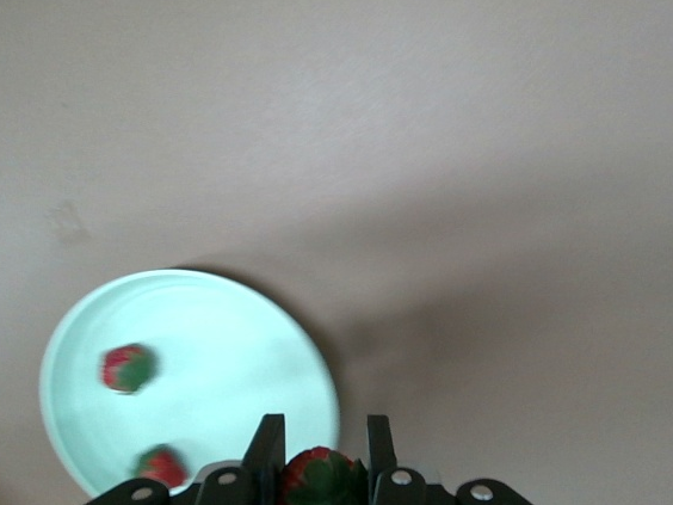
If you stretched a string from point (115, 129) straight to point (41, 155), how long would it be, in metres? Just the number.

0.05

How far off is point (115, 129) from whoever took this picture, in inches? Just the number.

12

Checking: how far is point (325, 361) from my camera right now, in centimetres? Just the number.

32

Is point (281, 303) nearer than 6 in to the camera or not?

No.

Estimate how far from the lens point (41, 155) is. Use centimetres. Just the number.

31

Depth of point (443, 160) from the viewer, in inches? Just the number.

11

